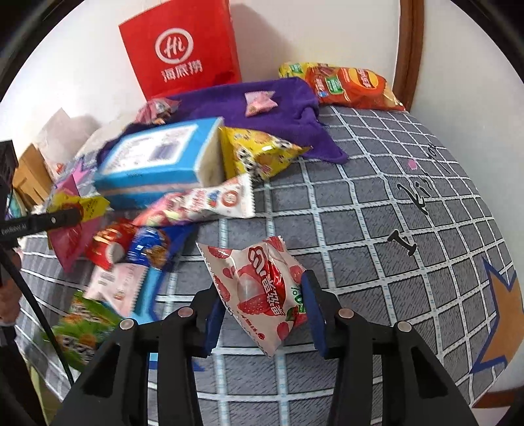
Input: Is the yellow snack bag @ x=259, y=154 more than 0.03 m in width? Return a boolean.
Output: true
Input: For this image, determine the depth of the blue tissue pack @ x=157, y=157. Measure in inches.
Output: about 7 in
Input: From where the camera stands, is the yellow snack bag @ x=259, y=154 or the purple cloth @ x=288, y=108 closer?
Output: the yellow snack bag
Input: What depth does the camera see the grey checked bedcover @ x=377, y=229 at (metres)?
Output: about 0.17 m
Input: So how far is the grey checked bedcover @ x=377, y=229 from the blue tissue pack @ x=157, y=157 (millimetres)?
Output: about 217 mm
